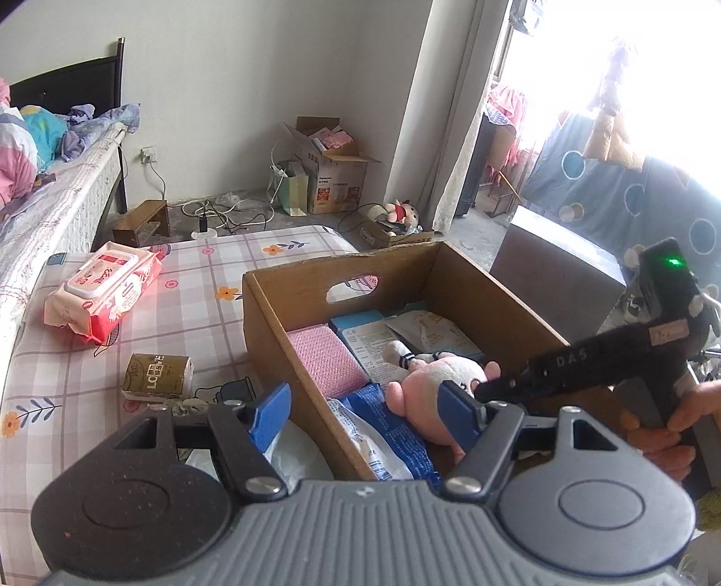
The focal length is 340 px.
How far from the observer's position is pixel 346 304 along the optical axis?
1.461 feet

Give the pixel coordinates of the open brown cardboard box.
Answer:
(288,316)

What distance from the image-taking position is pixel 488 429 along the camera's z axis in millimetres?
80

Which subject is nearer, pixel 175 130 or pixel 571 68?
pixel 175 130

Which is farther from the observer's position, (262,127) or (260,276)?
(262,127)

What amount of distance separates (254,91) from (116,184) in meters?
0.880

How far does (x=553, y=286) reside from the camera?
120.4 cm

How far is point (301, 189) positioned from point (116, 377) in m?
1.556

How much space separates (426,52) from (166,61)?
4.259 ft

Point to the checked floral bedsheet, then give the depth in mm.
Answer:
(188, 271), 502 mm

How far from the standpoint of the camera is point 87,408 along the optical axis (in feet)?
0.894

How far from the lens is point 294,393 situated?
10.21 inches

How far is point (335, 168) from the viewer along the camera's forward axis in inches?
67.43

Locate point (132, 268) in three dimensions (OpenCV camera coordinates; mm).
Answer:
(-328, -39, 407)

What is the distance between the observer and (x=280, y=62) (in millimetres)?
1521

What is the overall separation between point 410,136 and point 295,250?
4.039 feet

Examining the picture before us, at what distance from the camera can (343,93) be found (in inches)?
70.96

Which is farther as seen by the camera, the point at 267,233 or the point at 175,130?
the point at 175,130

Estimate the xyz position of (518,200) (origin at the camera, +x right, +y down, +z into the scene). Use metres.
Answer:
(1.246, -0.745, 2.413)
